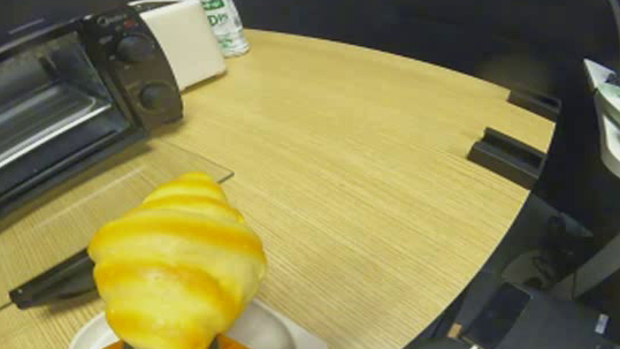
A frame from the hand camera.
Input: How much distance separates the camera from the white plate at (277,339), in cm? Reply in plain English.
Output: Looking through the camera, the white plate at (277,339) is about 22.2 centimeters away.
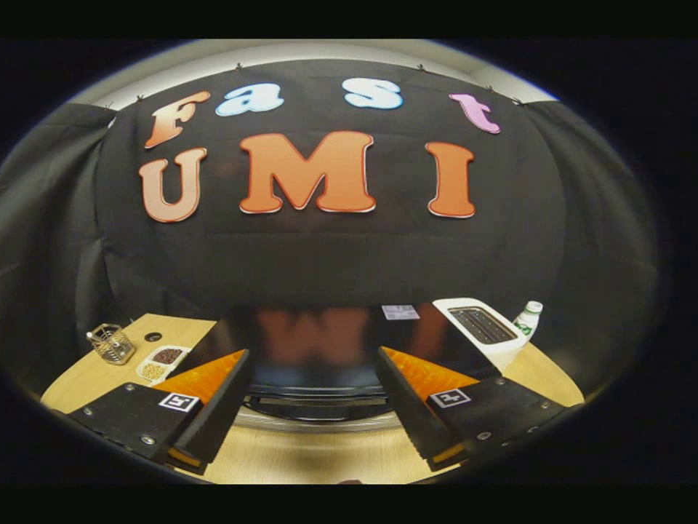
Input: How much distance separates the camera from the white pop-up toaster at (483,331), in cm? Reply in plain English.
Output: Looking through the camera, the white pop-up toaster at (483,331) is about 34.5 centimeters away.
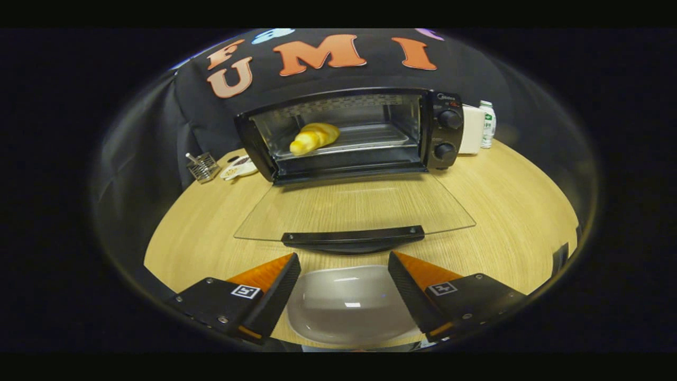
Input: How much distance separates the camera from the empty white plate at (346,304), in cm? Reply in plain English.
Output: Looking through the camera, the empty white plate at (346,304) is about 14.3 centimeters away.
